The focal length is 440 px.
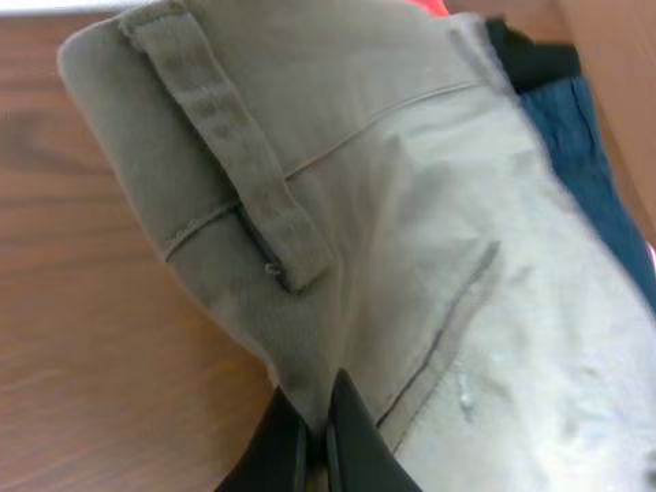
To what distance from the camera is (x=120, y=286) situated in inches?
9.34

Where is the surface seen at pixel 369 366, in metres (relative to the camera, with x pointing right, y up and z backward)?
(0.024, -0.071, -0.260)

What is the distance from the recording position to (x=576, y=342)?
312mm

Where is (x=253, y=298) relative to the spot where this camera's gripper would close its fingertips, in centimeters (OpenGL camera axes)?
(-3.9, 0.5, -15.7)

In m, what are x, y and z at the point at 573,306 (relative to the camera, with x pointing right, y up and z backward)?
(0.173, -0.043, -0.318)

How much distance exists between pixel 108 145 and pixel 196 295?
99 mm

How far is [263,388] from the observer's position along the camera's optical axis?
9.82 inches

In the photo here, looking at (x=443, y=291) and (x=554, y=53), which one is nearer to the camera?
(x=443, y=291)

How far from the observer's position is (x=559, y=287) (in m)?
0.318

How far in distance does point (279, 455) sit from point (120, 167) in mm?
226

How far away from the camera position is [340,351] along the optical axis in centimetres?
26.2

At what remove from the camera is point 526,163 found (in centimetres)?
33.5

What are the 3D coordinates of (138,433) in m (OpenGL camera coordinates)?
(-0.097, -0.096, -0.224)

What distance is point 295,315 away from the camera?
0.258m

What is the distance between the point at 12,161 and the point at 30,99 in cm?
3.9

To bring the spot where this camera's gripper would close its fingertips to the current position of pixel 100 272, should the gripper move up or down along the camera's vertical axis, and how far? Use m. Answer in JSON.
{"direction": "up", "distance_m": 0.020}

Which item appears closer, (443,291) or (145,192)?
(145,192)

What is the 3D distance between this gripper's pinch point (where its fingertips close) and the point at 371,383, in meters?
0.170

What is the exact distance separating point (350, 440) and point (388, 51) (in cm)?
30.9

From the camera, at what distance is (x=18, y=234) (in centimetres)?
22.6

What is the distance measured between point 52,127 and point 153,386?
0.155m

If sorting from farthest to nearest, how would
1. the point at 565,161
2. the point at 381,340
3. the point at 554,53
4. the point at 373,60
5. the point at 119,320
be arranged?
1. the point at 554,53
2. the point at 565,161
3. the point at 373,60
4. the point at 381,340
5. the point at 119,320

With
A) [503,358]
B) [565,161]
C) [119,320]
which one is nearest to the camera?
[119,320]

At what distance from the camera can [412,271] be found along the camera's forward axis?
283mm

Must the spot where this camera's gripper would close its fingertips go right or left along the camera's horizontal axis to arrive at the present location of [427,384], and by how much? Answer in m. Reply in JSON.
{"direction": "right", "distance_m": 0.062}

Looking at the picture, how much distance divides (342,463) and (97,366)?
0.206m
